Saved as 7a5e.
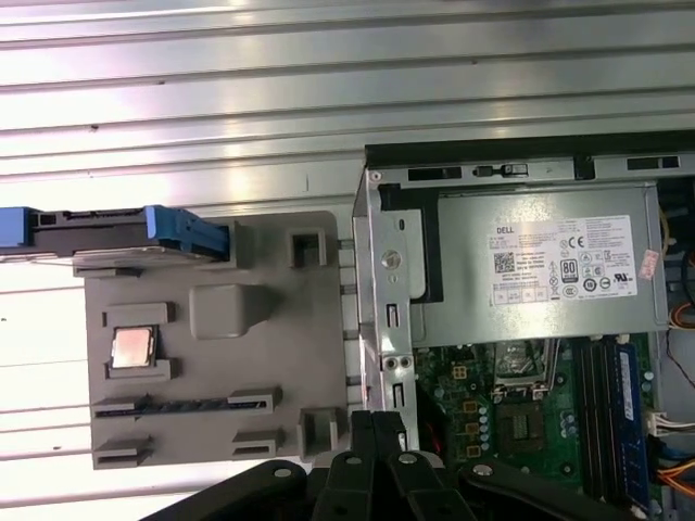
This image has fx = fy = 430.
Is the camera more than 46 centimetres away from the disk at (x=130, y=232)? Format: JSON {"value": false}
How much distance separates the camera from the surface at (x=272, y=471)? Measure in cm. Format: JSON {"value_cm": 10.6}
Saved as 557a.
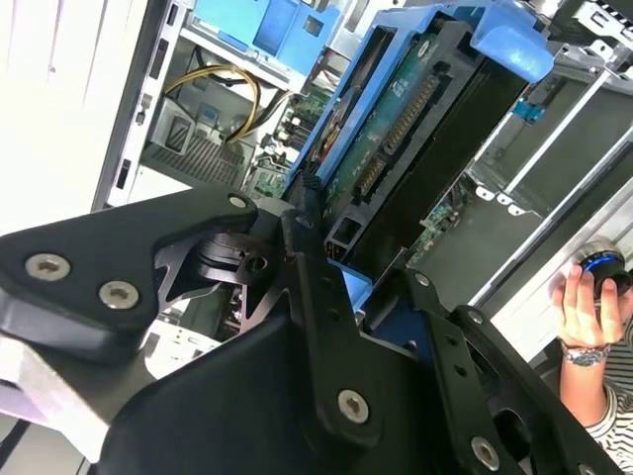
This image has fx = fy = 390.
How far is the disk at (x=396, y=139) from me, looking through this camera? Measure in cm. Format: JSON {"value_cm": 11.2}
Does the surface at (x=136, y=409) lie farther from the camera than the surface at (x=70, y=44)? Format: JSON {"value": false}
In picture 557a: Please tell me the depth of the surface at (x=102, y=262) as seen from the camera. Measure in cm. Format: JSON {"value_cm": 7.1}
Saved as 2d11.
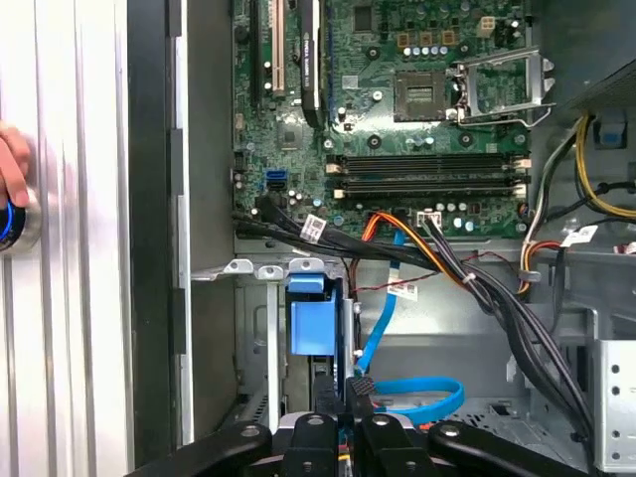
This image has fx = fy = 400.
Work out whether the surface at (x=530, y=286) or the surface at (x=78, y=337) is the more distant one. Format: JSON {"value": "surface at (x=78, y=337)"}
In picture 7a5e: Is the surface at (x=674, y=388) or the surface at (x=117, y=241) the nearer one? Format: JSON {"value": "surface at (x=117, y=241)"}
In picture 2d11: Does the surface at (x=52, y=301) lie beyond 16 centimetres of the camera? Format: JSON {"value": true}
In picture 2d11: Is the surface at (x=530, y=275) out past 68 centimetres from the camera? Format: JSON {"value": false}
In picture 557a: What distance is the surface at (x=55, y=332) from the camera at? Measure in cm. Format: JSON {"value_cm": 6.1}
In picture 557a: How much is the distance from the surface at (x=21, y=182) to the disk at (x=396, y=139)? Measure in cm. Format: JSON {"value_cm": 53.9}
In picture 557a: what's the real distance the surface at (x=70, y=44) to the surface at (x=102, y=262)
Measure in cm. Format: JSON {"value_cm": 45.0}
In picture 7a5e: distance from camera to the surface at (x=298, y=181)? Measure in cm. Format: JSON {"value_cm": 38.2}
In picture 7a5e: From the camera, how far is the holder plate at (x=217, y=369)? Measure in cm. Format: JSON {"value_cm": 36.6}
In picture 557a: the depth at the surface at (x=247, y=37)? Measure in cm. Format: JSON {"value_cm": 25.0}
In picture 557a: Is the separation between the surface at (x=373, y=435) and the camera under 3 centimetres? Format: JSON {"value": false}
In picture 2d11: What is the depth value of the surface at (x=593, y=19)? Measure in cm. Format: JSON {"value_cm": 24.5}
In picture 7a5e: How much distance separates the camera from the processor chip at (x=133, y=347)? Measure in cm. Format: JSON {"value_cm": 35.6}
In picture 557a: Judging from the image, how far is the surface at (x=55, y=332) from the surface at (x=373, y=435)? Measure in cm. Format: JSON {"value_cm": 5.2}
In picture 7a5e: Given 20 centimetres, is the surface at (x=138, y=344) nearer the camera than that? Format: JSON {"value": false}
